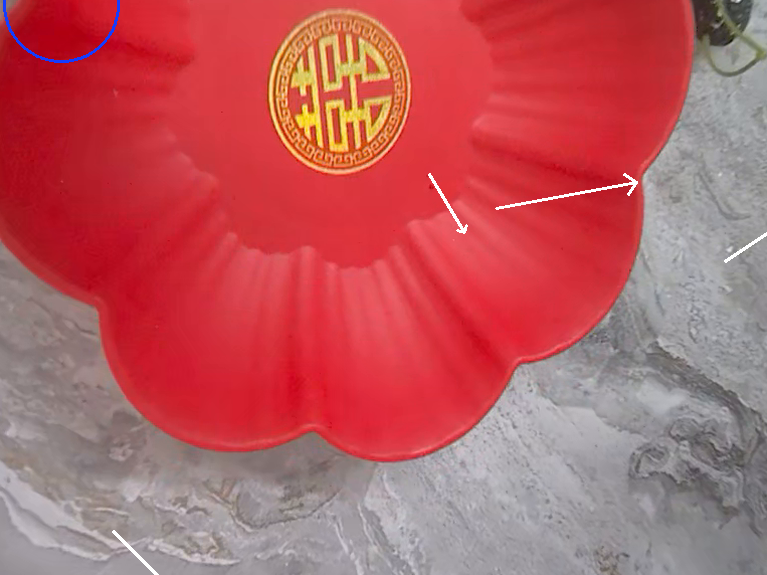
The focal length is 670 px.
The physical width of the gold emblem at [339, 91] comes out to 2 inches.
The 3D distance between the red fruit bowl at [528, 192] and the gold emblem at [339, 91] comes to 4 inches.
